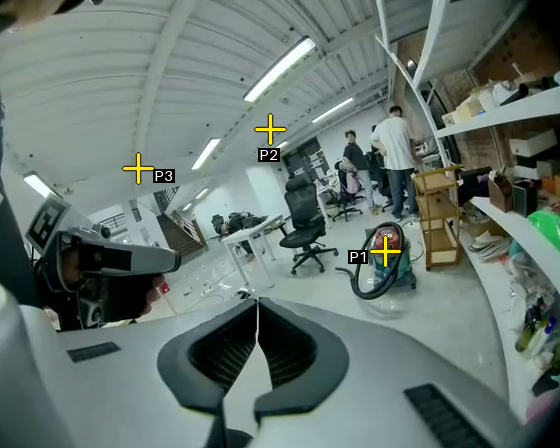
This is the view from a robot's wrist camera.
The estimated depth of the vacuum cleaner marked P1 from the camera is 110 cm.
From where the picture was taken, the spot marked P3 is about 232 cm away.
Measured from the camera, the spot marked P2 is 425 cm away.
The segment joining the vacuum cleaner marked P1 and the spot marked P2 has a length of 450 cm.
